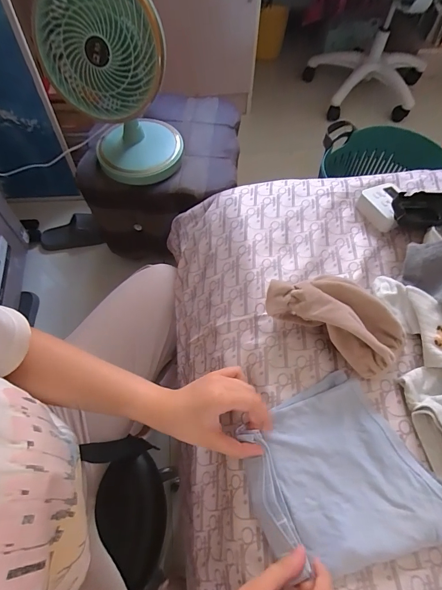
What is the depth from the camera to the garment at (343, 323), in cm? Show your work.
Opposite edges: (272, 281), (394, 363)
Real size across the view ≈ 18.6 cm
Size in the image = sqrt((394 - 272)^2 + (363 - 281)^2) = 147 px
Focal length ≈ 330 px
Distance from the camera = focal length * real size / size in the image = 330 * 18.6 / 147 = 41.8 cm
